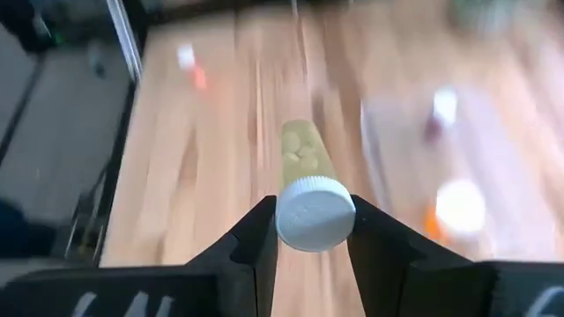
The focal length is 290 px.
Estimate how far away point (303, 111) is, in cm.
44.3
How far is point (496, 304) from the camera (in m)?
0.037
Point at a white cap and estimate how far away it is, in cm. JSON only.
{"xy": [315, 210], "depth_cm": 8.8}
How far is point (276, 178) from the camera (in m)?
0.401
